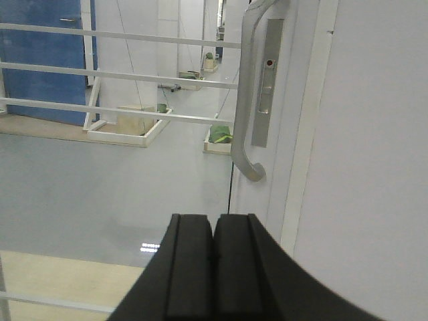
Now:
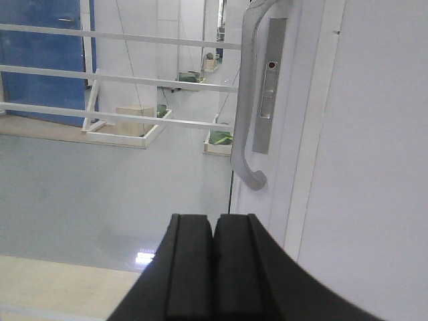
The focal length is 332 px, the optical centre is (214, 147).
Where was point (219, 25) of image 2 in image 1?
[219, 25]
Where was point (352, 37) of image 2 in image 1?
[345, 37]
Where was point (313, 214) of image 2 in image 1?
[309, 205]
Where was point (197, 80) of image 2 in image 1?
[197, 79]
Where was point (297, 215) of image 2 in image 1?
[295, 206]
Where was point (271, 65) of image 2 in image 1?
[269, 63]
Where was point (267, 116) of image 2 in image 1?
[266, 111]
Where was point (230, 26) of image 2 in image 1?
[230, 26]
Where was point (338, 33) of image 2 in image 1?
[332, 32]
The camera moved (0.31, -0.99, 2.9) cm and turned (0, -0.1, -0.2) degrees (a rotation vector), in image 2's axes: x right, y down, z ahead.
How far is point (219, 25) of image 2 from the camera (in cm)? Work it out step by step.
Match in image 1: (219, 25)
Lens distortion: small
Without the rotation = (219, 25) rotated by (0, 0.1, 0.2) degrees = (220, 25)
Parallax in x = 220 - 219 = 1 px, too small to triangulate
Estimated depth ≈ 51.3 cm
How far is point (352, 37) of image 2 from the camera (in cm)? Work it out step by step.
Match in image 1: (345, 37)
Lens distortion: small
Without the rotation = (345, 37) rotated by (0, 0.1, 0.2) degrees = (346, 37)
Parallax in x = 346 - 352 = -6 px, too small to triangulate
Estimated depth ≈ 50.3 cm
